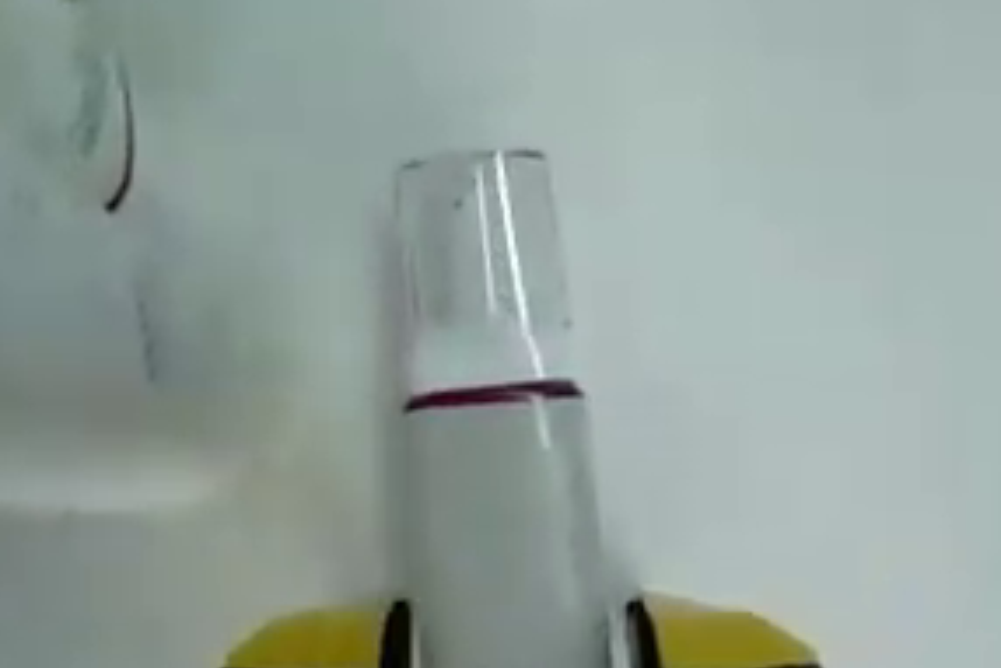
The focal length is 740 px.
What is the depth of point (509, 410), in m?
0.112
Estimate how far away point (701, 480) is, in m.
0.130
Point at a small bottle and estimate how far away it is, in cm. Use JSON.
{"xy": [519, 610], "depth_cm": 9.7}
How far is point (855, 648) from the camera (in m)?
0.119
